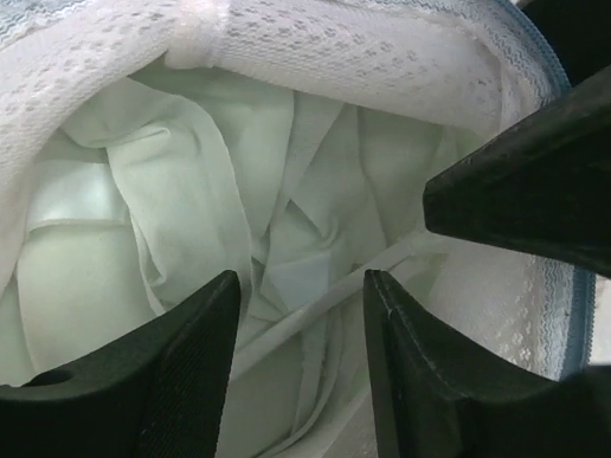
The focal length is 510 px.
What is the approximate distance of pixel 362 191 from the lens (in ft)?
0.48

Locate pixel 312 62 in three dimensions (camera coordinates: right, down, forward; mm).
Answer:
(1, -35, 106)

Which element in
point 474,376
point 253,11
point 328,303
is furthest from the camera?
point 328,303

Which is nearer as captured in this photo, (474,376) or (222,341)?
(474,376)

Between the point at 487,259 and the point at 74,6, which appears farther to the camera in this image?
the point at 487,259

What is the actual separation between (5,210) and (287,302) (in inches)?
2.99

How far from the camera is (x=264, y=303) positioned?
0.15m

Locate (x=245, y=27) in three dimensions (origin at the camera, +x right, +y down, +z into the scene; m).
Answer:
(-0.012, -0.039, 0.099)

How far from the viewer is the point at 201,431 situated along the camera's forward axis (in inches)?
3.74

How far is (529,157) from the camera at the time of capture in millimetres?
84

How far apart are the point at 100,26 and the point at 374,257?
0.09 meters

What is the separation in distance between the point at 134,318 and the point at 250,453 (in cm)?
5.5

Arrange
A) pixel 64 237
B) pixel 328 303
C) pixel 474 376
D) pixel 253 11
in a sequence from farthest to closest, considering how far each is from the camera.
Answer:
1. pixel 328 303
2. pixel 64 237
3. pixel 253 11
4. pixel 474 376

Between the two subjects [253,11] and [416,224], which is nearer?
[253,11]

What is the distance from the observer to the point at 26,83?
0.10 meters

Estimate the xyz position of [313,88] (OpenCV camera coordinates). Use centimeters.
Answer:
(0.2, -3.1, 11.1)

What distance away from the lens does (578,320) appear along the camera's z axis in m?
0.13

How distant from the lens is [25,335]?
130 mm

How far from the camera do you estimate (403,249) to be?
149 mm

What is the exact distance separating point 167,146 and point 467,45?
78 millimetres

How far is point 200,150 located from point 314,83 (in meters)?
0.04

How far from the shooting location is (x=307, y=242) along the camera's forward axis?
15.0 cm
